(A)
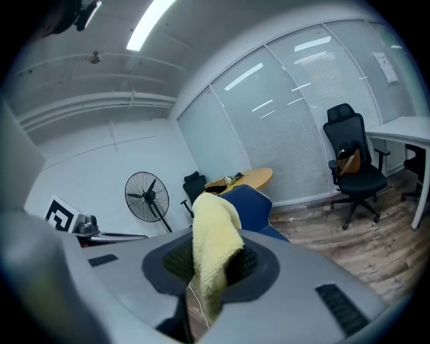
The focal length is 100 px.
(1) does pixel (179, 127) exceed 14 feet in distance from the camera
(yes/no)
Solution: no
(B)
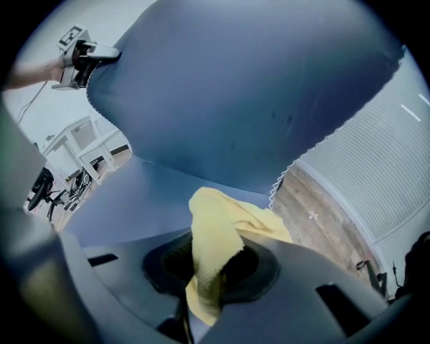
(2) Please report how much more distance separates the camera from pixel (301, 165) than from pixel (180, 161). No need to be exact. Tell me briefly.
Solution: It's 2 feet deeper.
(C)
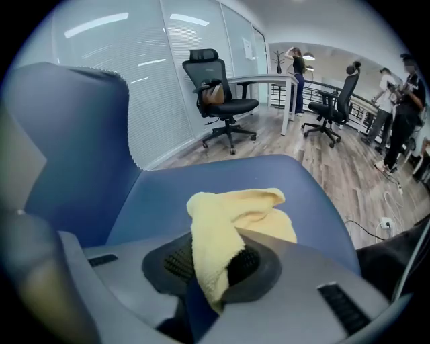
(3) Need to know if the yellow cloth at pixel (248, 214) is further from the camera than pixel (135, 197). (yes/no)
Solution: no
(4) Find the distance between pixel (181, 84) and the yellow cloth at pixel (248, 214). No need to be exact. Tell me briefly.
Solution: Around 4 feet.
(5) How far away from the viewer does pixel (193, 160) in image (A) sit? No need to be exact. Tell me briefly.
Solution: 7 feet, roughly.
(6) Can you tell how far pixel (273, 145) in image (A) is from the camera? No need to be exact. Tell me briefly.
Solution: The camera is 4 feet from pixel (273, 145) in image (A).
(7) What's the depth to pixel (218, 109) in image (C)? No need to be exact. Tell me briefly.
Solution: It's 2 feet away.
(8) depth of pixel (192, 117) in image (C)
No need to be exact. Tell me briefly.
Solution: 4 feet or so.
